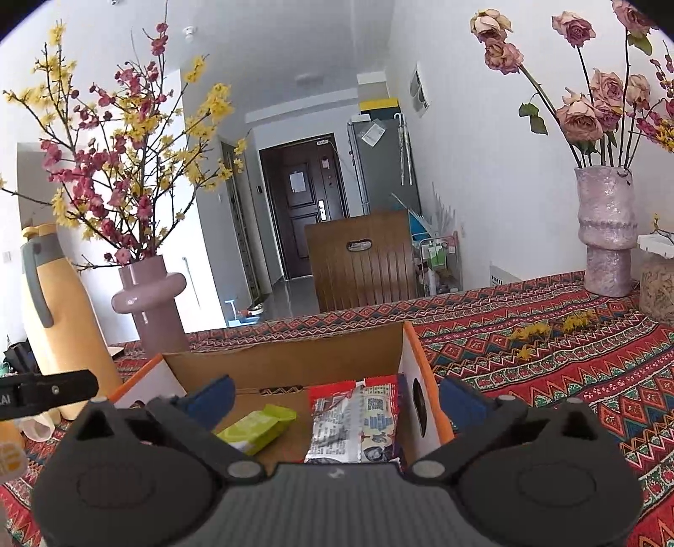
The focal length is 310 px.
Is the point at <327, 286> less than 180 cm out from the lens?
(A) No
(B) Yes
B
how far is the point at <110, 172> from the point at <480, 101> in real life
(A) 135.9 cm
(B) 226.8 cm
A
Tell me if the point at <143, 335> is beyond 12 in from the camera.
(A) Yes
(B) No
A
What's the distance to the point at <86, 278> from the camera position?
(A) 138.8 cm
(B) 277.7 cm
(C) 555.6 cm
B
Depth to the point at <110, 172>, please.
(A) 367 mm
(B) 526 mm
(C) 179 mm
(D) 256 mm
A
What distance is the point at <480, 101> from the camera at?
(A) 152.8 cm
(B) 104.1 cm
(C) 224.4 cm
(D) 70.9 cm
B
